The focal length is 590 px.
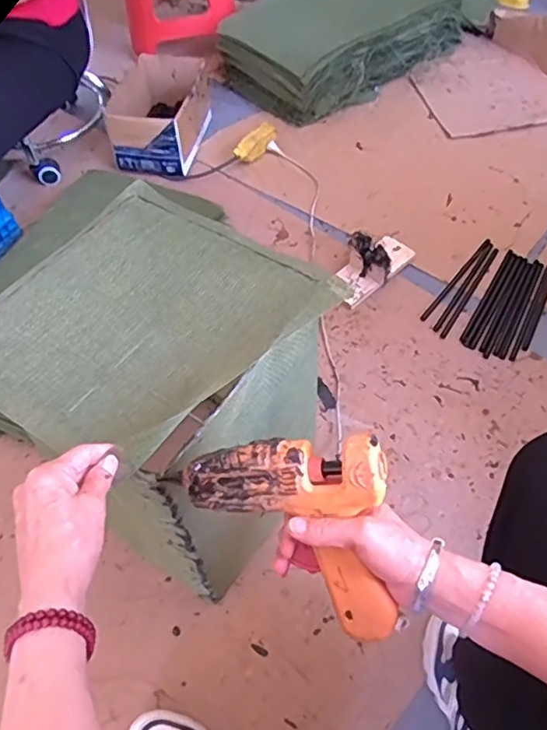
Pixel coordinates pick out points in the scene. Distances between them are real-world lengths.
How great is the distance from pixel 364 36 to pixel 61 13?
0.674 metres

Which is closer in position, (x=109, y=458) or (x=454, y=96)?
(x=109, y=458)

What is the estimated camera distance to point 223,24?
1.568 m

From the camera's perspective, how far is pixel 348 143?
56.19 inches

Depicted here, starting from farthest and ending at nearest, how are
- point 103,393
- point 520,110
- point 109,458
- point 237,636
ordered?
point 520,110
point 237,636
point 103,393
point 109,458

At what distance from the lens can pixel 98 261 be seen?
64.3cm

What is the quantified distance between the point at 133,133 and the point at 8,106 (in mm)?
260

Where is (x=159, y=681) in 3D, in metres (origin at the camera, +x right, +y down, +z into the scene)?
(-0.151, 0.421, 0.776)

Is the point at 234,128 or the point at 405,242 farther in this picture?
the point at 234,128

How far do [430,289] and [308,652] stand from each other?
70.7 cm

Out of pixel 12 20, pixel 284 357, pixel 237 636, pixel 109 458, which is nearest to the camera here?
pixel 109 458

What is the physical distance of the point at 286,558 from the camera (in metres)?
0.461

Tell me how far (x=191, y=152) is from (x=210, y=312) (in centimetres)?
90.7

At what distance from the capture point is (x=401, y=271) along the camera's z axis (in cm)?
117.4

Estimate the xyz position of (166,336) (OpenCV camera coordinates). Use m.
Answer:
(-0.107, -0.028, 0.593)

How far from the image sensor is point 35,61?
1175 millimetres

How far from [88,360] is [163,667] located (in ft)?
1.514

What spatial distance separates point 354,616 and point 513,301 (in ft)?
2.744

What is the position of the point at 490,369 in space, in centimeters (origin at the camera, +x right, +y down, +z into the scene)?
(38.4, 0.8, 103.1)

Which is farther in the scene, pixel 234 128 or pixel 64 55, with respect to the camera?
pixel 234 128

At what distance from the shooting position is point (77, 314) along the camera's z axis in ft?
1.988

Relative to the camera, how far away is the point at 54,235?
1227 millimetres

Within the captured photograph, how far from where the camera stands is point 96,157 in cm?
145.2
